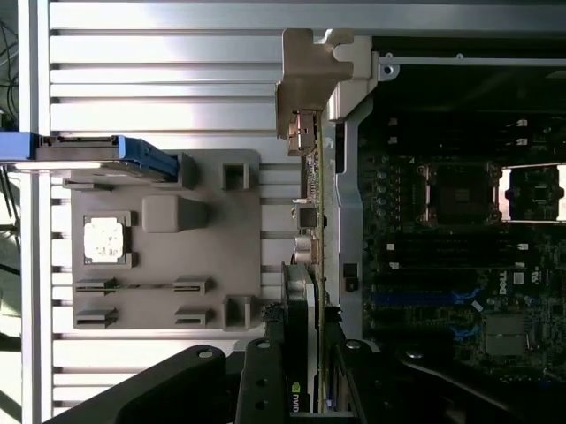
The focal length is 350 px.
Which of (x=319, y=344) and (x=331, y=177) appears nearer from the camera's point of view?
(x=319, y=344)

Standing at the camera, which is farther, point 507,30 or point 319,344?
point 507,30

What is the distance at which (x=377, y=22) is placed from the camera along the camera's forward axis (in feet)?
1.324

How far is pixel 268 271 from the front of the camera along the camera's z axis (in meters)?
0.409

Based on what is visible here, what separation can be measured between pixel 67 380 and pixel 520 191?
57.3 cm

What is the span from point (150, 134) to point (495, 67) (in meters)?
0.347

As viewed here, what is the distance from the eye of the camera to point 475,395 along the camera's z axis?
82 mm

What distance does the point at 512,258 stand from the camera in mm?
388

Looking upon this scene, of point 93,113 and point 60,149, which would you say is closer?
point 60,149

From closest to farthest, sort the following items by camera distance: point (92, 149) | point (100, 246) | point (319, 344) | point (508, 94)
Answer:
point (319, 344), point (92, 149), point (508, 94), point (100, 246)

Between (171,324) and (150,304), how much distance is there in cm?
3.3

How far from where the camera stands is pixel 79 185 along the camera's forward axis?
0.361 meters

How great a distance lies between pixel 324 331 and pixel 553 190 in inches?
14.75

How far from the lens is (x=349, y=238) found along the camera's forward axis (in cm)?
24.0

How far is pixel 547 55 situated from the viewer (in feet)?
0.795

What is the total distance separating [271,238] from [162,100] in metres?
0.208

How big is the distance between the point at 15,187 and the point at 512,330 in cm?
152.3

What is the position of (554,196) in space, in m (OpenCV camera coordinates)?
(0.286, -0.021, 0.361)

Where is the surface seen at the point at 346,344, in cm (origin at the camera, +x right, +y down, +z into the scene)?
(2.0, 4.0, 10.8)

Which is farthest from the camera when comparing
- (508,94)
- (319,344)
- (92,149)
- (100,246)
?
(100,246)

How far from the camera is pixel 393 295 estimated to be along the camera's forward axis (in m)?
0.390

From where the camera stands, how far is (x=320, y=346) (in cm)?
12.8

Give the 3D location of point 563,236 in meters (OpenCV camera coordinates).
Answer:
(0.323, 0.023, 0.394)
